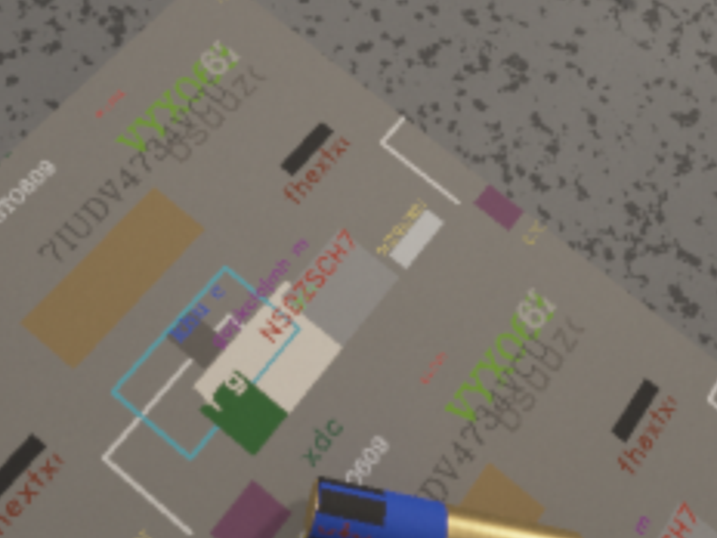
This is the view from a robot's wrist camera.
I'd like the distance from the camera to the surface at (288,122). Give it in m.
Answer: 0.147 m
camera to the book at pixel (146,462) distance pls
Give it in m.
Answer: 0.123 m
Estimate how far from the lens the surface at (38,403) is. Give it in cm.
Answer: 12.2 cm
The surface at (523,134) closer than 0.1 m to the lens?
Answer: no
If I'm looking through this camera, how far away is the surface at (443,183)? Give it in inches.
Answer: 5.9 in
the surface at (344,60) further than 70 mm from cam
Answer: yes
